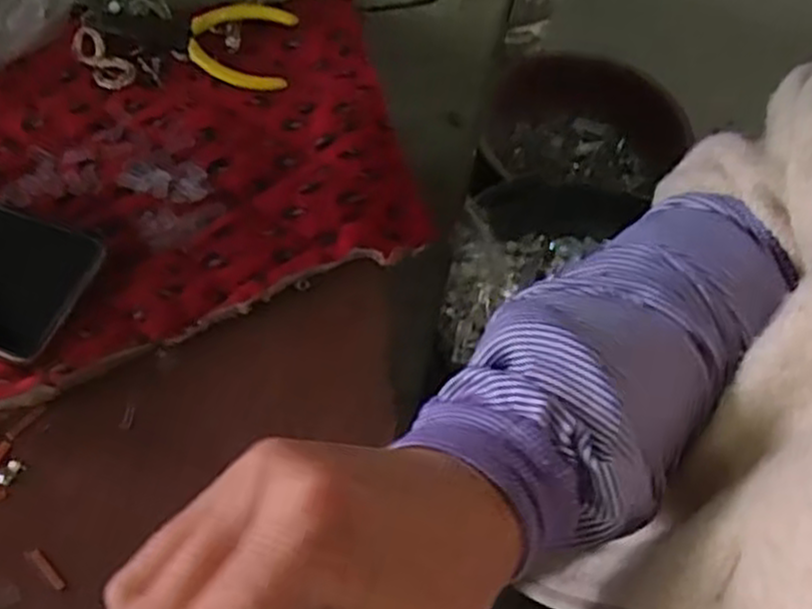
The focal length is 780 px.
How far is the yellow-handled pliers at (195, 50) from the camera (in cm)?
47.5
